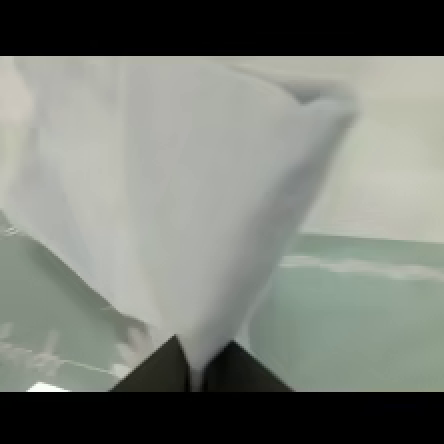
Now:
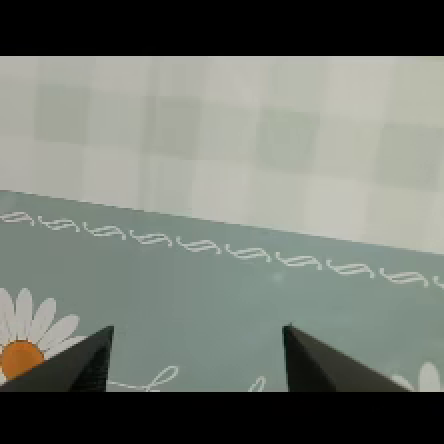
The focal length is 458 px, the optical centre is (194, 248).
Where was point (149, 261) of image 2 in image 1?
[301, 287]
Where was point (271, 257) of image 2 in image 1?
out of view
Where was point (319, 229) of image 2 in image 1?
out of view
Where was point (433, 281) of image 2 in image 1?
out of view
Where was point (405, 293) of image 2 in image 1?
out of view
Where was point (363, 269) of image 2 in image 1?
out of view
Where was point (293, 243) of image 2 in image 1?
out of view
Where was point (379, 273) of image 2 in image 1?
out of view
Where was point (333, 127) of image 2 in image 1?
out of view
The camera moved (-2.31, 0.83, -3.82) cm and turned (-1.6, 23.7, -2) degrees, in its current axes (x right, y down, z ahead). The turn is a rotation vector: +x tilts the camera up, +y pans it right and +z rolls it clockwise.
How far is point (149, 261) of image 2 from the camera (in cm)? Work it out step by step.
In image 1: (301, 287)
Lens distortion: small
Corrected for the turn = (301, 287) rotated by (1.6, -23.7, 2) degrees = (108, 274)
Disparity in x = 108 - 149 = -41 px
Pixels from centre = 108 - 194 = -86 px
Depth = (focal length * move right - pixels from centre * move ahead) / disparity = (458 * (-2.31) - (-86) * (-3.82)) / (-41) = (-1057.98 - 328.52) / (-41) = -1386.5 / (-41) = 33.8 cm
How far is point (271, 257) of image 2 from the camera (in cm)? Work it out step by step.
In image 1: out of view, so can't triangulate
Depth ≈ 32.7 cm
